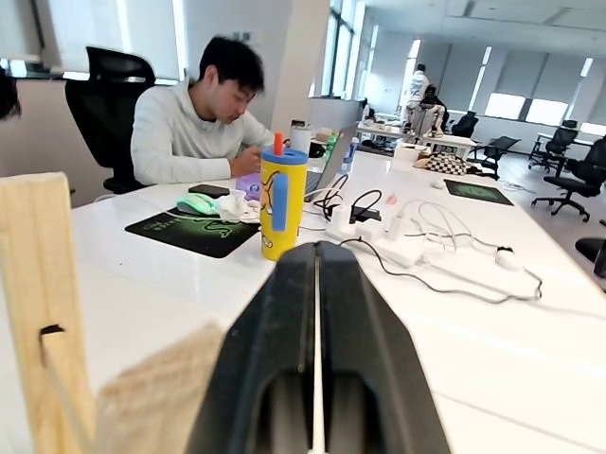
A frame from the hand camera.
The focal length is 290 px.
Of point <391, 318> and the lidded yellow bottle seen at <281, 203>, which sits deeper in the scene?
The lidded yellow bottle seen at <281, 203>
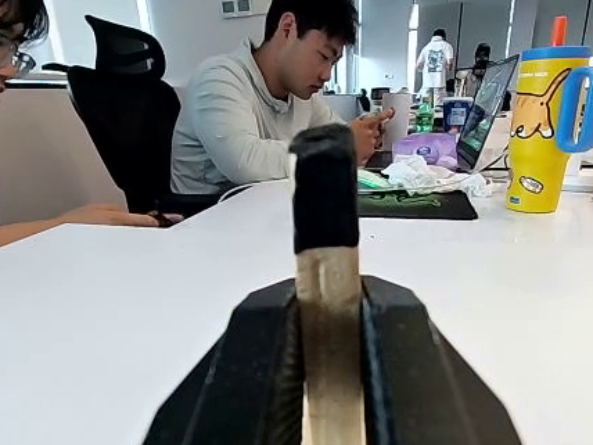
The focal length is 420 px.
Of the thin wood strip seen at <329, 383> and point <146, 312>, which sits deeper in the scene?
Point <146, 312>
